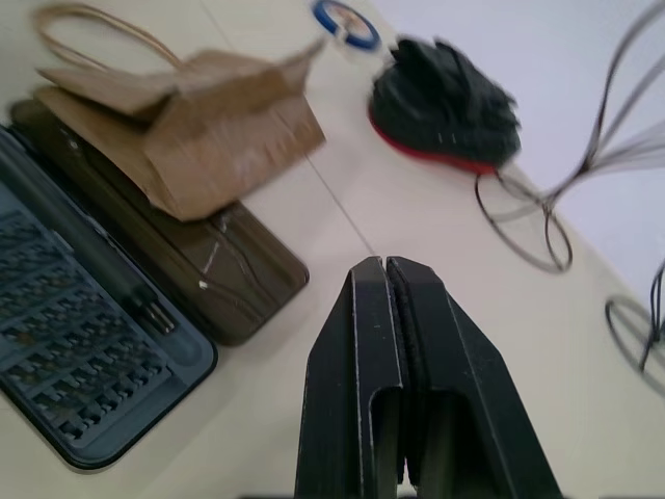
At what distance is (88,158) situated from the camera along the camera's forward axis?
0.26 m

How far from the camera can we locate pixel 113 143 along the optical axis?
0.788 ft

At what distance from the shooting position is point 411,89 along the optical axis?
467 millimetres

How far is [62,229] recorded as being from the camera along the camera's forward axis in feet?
0.74

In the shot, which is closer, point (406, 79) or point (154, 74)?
point (154, 74)

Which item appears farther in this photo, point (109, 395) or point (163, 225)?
point (163, 225)

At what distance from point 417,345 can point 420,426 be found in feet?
0.04

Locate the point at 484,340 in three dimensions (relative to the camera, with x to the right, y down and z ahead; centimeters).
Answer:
(2.6, 1.5, 6.7)

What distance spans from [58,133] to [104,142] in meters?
0.04

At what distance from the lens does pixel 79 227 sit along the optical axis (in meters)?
0.23

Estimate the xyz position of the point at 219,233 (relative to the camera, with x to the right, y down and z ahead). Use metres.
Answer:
(-0.075, -0.011, 0.284)

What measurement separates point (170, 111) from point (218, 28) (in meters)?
0.28

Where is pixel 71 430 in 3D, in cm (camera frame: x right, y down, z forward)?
(-10.9, 7.7, 17.2)

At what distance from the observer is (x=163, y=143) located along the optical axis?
251 mm

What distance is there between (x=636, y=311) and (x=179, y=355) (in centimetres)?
59.5

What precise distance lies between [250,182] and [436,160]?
0.28 metres

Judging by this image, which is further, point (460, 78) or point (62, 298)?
point (460, 78)

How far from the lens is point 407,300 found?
73 millimetres

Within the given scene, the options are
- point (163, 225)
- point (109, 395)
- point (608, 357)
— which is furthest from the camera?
point (608, 357)

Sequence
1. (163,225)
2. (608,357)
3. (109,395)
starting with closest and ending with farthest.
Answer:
(109,395)
(163,225)
(608,357)

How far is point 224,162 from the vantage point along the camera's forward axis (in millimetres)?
289

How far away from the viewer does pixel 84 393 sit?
7.18 inches

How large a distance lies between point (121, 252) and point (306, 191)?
0.18 meters
